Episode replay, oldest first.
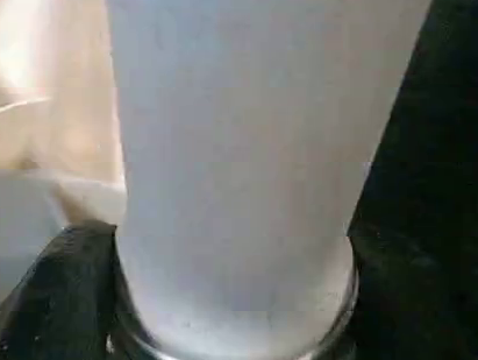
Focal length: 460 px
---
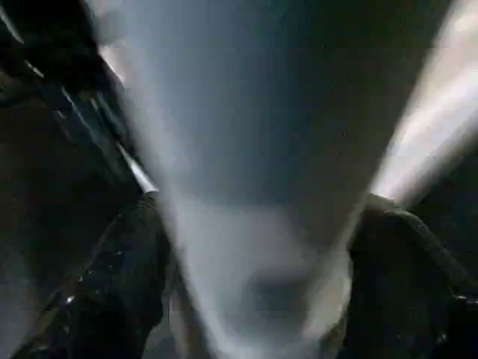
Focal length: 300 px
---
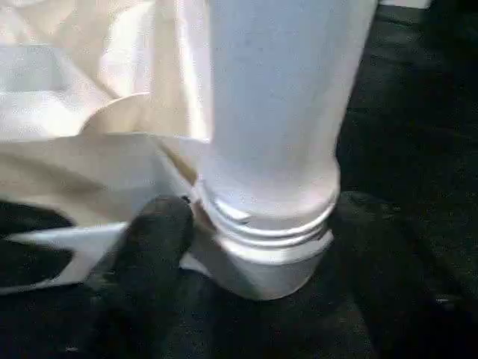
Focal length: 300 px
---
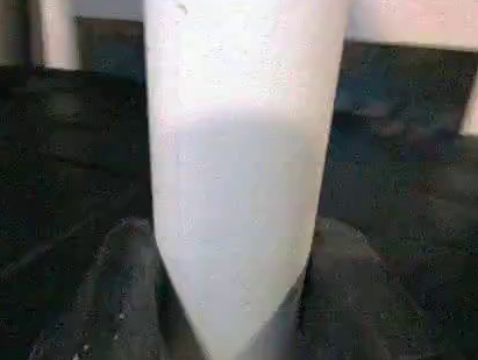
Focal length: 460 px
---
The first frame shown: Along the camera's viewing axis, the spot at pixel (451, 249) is 19.1 cm out.
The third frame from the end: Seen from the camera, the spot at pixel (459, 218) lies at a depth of 18.1 cm.
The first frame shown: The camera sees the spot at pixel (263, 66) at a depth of 5.7 cm.
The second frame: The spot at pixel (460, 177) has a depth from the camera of 20.0 cm.
